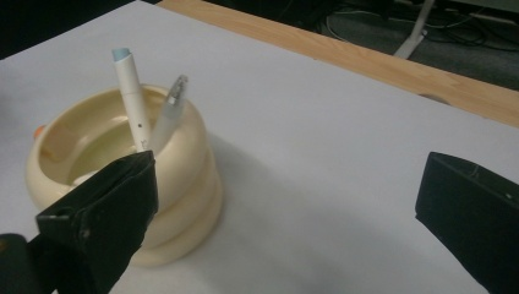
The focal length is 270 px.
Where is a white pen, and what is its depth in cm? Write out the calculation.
Position in the image: (171, 109)
Endpoints: (161, 112), (179, 119)
Apparent size = sqrt((179 - 161)^2 + (119 - 112)^2) = 19 px
Real size: about 1.0 cm
Depth = focal length * real size / apparent size = 270 * 1.0 / 19 = 14.2 cm
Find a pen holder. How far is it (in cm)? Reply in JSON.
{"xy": [85, 139], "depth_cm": 18.1}
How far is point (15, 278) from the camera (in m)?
0.05
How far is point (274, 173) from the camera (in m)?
0.24
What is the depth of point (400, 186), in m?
0.23
